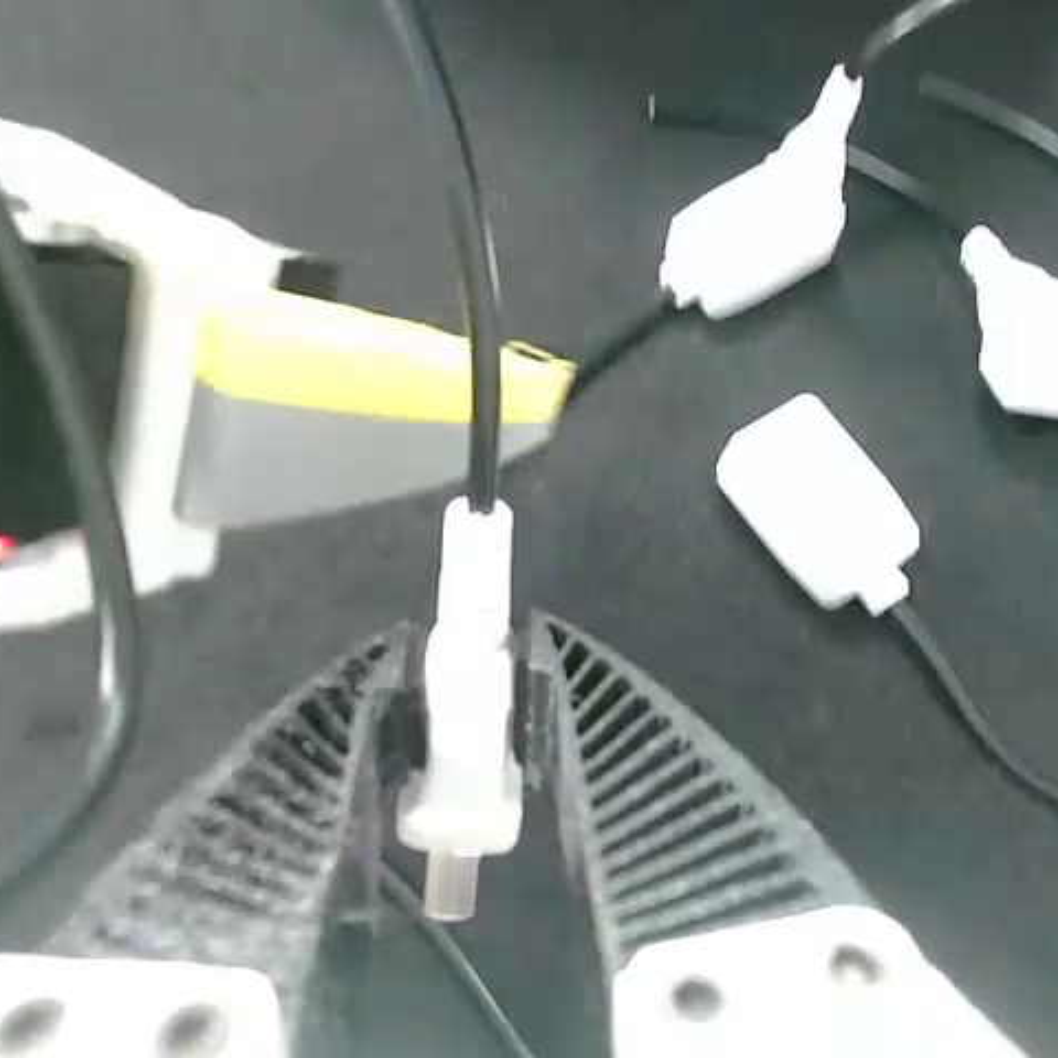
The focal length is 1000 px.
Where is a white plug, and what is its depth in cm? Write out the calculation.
Pixel: (765, 230)
Endpoints: (748, 170), (830, 259)
Size in the image = √((830 − 748)² + (259 − 170)²) = 121 px
Actual size ≈ 3.7 cm
Distance = focal length × actual size ÷ size in the image = 1000 × 3.7 ÷ 121 = 30.6 cm
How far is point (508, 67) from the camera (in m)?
0.360
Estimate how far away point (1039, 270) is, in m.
0.314
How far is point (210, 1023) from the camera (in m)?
0.073
